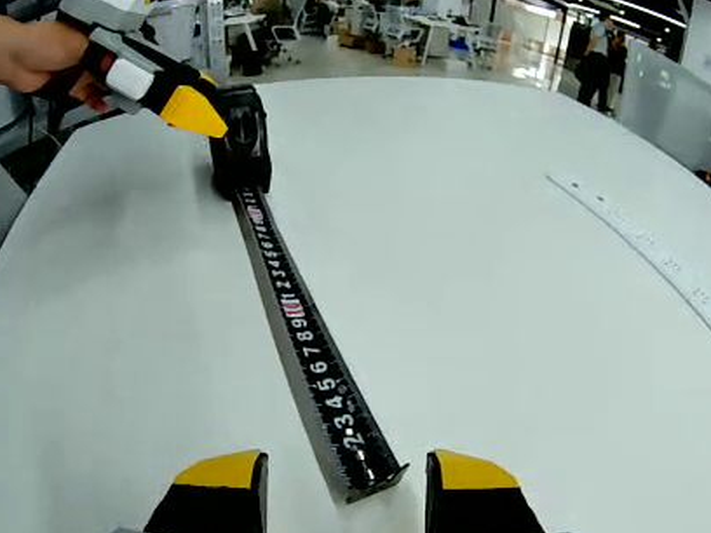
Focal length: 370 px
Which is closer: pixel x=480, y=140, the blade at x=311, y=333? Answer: That would be the blade at x=311, y=333.
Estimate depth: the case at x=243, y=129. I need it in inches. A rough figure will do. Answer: It's 10 inches away.
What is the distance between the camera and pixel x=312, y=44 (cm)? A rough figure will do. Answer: About 450 centimetres from the camera.
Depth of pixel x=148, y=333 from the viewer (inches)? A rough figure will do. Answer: It's about 7 inches away.
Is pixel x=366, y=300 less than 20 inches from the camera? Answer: Yes
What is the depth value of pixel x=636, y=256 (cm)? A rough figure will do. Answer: Estimated at 27 centimetres.
